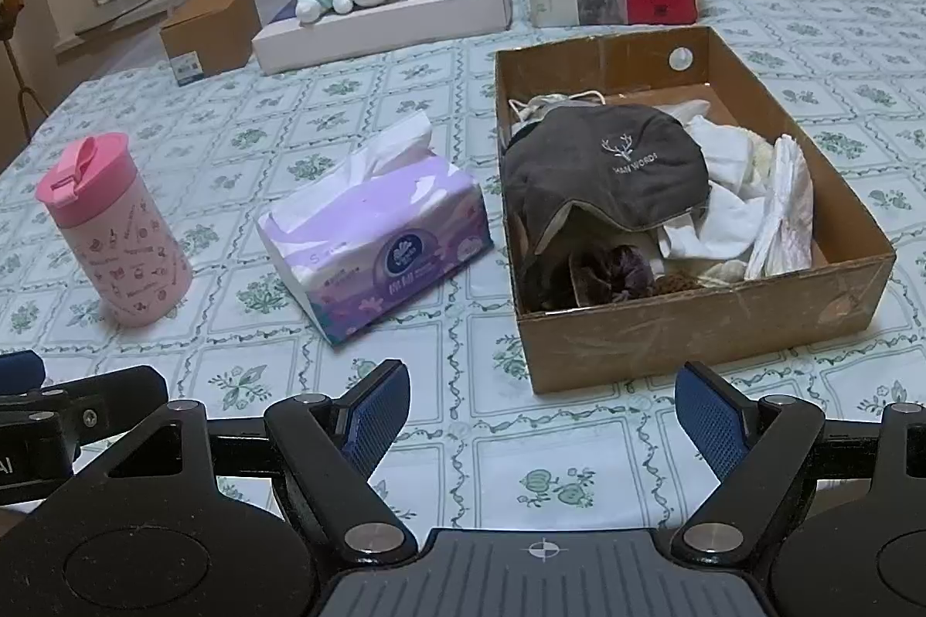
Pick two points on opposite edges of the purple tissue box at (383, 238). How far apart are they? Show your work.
True size ≈ 8.0 cm
Opposite edges: (352, 186), (417, 293)
Size in pixels = √((417 − 352)² + (293 − 186)²) = 125 px
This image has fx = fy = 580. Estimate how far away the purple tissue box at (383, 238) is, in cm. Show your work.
Depth = focal length × true size ÷ size in pixels = 580 × 8.0 ÷ 125 = 37.1 cm
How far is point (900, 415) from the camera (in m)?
0.077
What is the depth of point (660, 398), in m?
0.302
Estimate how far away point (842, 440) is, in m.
0.080
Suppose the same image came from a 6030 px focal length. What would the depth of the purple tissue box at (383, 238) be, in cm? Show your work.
Depth = focal length × true size ÷ size in pixels = 6030 × 8.0 ÷ 125 = 385.9 cm
